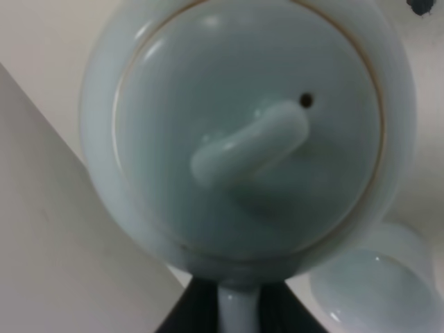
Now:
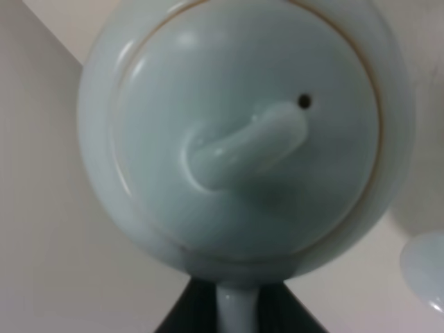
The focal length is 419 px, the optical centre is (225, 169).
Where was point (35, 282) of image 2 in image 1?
out of view
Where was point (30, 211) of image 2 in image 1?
out of view
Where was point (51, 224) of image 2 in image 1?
out of view
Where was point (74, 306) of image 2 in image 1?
out of view
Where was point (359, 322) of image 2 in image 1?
out of view
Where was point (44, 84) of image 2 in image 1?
out of view
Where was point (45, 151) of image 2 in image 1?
out of view
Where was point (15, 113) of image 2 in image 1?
out of view
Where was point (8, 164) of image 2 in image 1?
out of view
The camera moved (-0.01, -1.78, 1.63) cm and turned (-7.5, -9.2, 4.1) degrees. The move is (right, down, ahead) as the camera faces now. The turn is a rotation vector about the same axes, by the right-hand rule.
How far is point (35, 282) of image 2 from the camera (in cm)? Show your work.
In image 1: out of view, so can't triangulate
Depth by eye ≈ 40.9 cm
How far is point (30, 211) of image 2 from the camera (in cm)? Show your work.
In image 1: out of view, so can't triangulate
Depth by eye ≈ 40.4 cm
